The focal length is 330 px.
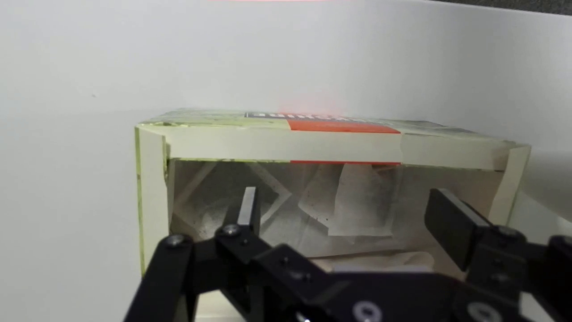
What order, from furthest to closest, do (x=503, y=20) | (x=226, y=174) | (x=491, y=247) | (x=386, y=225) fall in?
(x=503, y=20)
(x=386, y=225)
(x=226, y=174)
(x=491, y=247)

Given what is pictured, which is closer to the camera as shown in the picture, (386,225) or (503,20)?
(386,225)

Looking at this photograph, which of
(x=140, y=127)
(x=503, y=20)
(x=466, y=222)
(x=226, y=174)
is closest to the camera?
(x=466, y=222)

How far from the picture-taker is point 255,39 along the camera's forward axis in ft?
0.983

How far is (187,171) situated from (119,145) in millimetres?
96

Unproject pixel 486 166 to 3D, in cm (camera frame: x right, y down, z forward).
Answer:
(12.7, 0.3, 20.9)

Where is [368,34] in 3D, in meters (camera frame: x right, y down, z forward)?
(0.078, -0.120, 0.310)

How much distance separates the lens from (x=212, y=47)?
0.975 ft

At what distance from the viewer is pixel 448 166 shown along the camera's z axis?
0.207 metres

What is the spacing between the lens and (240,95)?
31.0 cm

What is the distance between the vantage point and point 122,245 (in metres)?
0.333

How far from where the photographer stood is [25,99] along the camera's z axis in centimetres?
29.0

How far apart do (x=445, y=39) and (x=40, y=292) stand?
480mm

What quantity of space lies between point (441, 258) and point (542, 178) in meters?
0.158

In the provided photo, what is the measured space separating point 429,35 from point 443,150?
0.166 meters

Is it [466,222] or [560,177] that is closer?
[466,222]

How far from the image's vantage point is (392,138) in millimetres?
198

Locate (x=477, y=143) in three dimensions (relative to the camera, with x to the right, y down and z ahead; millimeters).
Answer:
(119, -12, 205)

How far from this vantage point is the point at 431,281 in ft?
0.321

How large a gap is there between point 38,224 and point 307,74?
0.299 m

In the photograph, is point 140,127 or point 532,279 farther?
point 140,127

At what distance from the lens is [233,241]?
10.9 cm
